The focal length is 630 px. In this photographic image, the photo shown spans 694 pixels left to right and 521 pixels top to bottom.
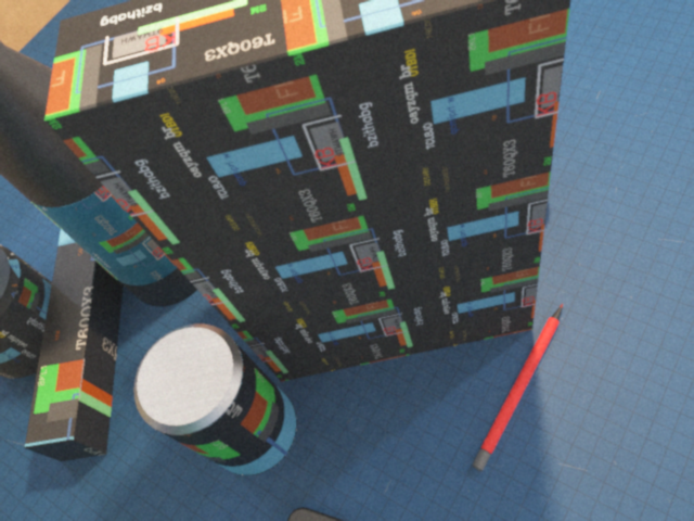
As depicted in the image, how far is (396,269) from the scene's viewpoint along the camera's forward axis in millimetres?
355

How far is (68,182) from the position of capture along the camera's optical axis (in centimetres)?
38.9

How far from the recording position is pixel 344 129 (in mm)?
253

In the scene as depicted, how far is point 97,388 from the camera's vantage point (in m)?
0.480

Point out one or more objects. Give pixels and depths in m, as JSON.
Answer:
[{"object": "box", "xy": [76, 358], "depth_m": 0.470}, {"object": "pen", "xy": [516, 392], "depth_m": 0.429}, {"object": "can", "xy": [215, 399], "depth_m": 0.347}]

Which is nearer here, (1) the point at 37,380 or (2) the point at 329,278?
(2) the point at 329,278

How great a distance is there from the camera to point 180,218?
0.288 metres

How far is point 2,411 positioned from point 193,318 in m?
0.172

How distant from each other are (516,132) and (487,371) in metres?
0.225

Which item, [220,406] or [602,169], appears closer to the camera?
[220,406]

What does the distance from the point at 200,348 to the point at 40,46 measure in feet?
1.868

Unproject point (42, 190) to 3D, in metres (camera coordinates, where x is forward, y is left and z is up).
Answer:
(0.389, 0.188, 0.043)

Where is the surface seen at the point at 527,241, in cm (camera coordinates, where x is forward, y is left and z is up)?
(34.8, -10.0, 1.0)

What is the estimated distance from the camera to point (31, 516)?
465 millimetres

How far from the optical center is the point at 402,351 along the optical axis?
0.457m

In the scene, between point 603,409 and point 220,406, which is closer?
point 220,406

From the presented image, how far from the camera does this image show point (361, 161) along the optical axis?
0.889ft

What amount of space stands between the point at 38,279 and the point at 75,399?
0.109 metres
